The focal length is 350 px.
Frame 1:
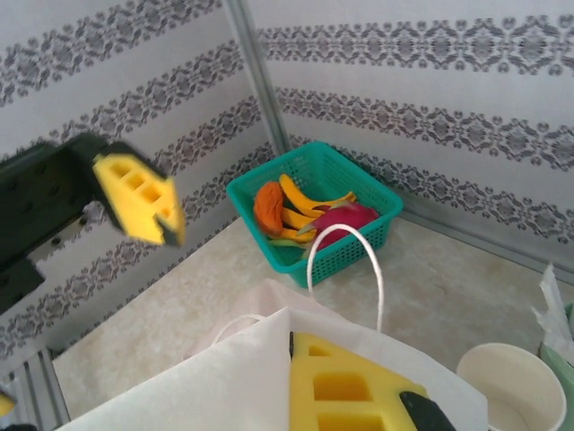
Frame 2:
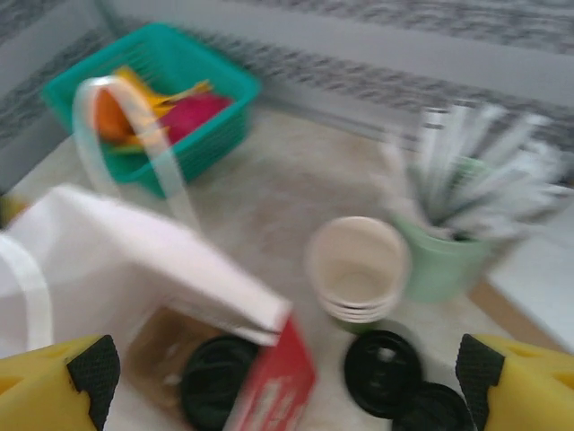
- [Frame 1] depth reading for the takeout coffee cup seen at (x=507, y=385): 0.380 metres
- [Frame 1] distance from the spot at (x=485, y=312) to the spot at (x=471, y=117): 0.306 metres
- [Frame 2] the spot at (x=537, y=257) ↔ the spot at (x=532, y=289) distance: 0.043 metres
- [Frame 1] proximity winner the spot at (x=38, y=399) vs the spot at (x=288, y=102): the spot at (x=38, y=399)
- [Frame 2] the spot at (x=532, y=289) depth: 0.387 metres
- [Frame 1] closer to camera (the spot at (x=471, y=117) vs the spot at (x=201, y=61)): the spot at (x=471, y=117)
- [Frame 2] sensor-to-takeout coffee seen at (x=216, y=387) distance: 0.307 metres
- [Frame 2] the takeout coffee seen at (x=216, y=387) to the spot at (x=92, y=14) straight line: 0.793 metres
